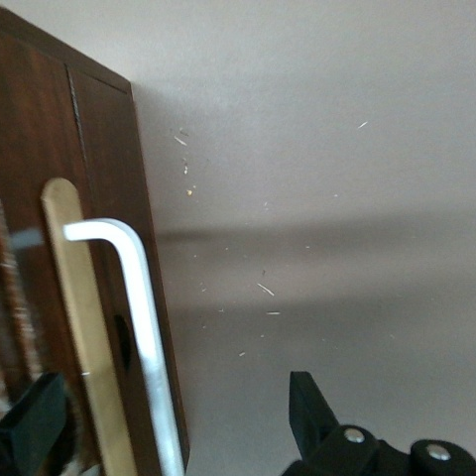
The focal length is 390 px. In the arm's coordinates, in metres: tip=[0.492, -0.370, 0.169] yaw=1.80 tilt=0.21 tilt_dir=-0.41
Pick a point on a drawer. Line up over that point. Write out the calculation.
Drawer: at (103, 249)
Where the gripper would land: (213, 264)
Error right in the picture ~ -0.050 m
Error up in the picture ~ 0.045 m
Picture right, in the arm's axes = (cos(yaw), sin(yaw)) = (cos(1.80), sin(1.80)) = (-0.227, 0.974)
Picture up, in the arm's axes = (-sin(yaw), cos(yaw)) = (-0.974, -0.227)
Move = error right * picture right + error up * picture up = -0.050 * (-0.227, 0.974) + 0.045 * (-0.974, -0.227) = (-0.032, -0.059) m
New position = tip + move = (0.492, -0.370) + (-0.032, -0.059) = (0.460, -0.429) m
Distance to move = sqrt((-0.032)**2 + (-0.059)**2) = 0.067 m
Lined up before moving (within 0.02 m)? 0.067 >= 0.02, so no
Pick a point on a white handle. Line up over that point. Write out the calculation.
White handle: at (143, 328)
Where the gripper would land: (213, 264)
Error right in the picture ~ -0.020 m
Error up in the picture ~ 0.016 m, after correcting for the viewing angle (in raw pixels, the point is below the landing spot)
Picture right, in the arm's axes = (cos(yaw), sin(yaw)) = (cos(1.80), sin(1.80)) = (-0.227, 0.974)
Picture up, in the arm's axes = (-sin(yaw), cos(yaw)) = (-0.974, -0.227)
Move = error right * picture right + error up * picture up = -0.020 * (-0.227, 0.974) + 0.016 * (-0.974, -0.227) = (-0.011, -0.023) m
New position = tip + move = (0.492, -0.370) + (-0.011, -0.023) = (0.481, -0.393) m
Distance to move = sqrt((-0.011)**2 + (-0.023)**2) = 0.025 m
Lined up before moving (within 0.02 m)? 0.025 >= 0.02, so no
